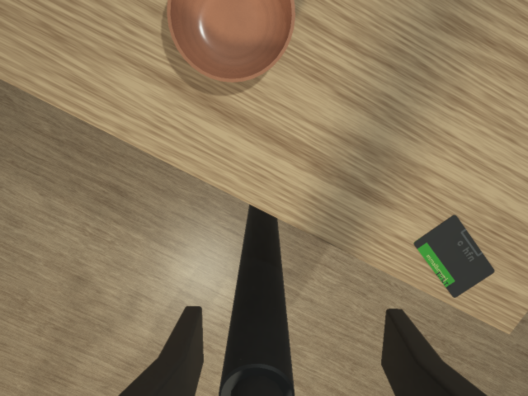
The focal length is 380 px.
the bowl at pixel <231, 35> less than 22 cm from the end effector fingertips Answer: no
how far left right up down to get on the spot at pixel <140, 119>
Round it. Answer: left 14 cm, up 7 cm
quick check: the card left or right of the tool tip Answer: right
